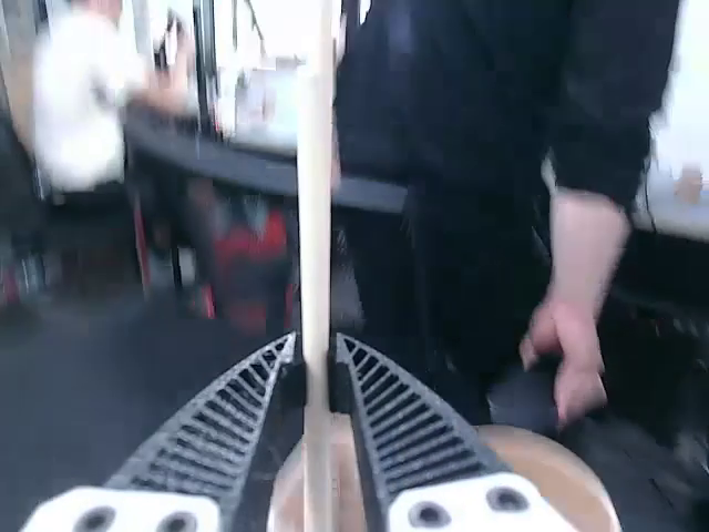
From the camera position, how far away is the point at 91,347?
0.56 m

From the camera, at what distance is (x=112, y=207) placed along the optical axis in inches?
68.71

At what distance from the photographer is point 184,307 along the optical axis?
25.45 inches

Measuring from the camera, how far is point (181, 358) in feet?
1.83

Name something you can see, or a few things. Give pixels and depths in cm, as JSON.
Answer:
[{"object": "paper cup", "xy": [554, 471], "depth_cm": 23.5}]

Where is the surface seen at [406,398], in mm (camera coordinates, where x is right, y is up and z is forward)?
(8, -28, 104)

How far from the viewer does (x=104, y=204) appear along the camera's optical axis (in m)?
1.72

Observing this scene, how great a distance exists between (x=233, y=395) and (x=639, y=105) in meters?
0.50

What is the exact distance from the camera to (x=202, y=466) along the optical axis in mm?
85

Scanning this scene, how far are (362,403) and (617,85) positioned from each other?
482mm

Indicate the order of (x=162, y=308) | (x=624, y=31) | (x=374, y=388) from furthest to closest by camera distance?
(x=162, y=308) > (x=624, y=31) > (x=374, y=388)

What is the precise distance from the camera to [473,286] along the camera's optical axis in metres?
0.62

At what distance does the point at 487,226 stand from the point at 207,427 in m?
0.54

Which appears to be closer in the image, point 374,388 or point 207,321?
point 374,388

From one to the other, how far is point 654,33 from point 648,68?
30 mm

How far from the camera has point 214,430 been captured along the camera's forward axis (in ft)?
0.30

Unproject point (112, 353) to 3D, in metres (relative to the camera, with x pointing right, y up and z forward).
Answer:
(-0.283, -0.097, 0.561)

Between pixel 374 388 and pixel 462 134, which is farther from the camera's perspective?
pixel 462 134
